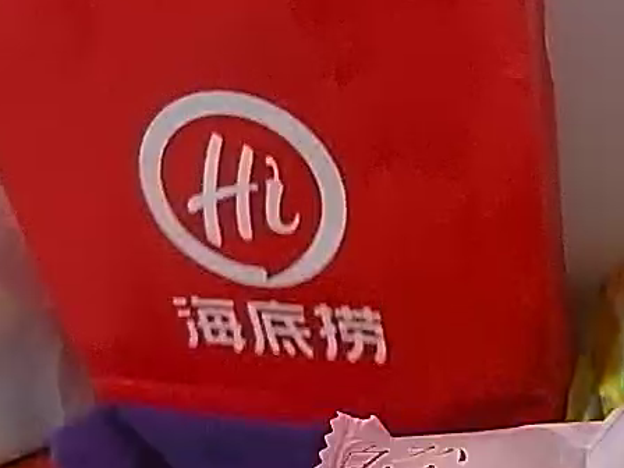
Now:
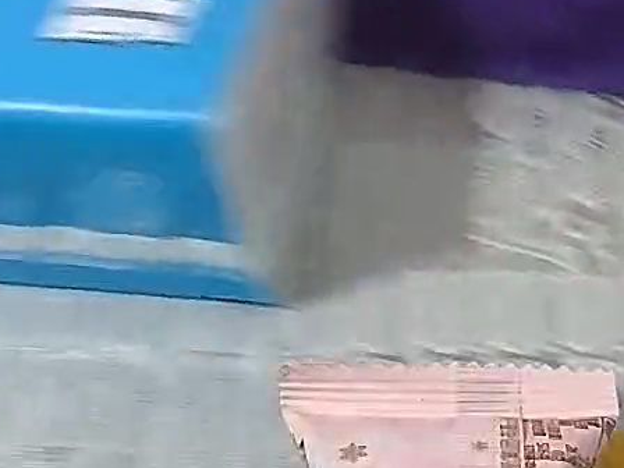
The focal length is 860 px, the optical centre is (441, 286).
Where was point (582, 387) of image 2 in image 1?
out of view
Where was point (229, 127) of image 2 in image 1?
out of view
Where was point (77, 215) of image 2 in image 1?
out of view
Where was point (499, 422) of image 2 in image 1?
out of view
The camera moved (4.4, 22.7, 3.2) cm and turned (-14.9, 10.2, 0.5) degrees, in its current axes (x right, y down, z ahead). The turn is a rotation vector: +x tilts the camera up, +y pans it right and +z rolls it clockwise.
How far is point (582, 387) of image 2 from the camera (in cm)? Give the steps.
Same point in image 1: out of view, so can't triangulate
Depth: about 12.4 cm
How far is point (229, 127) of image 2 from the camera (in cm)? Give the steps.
Same point in image 1: out of view, so can't triangulate
Depth: about 13.5 cm
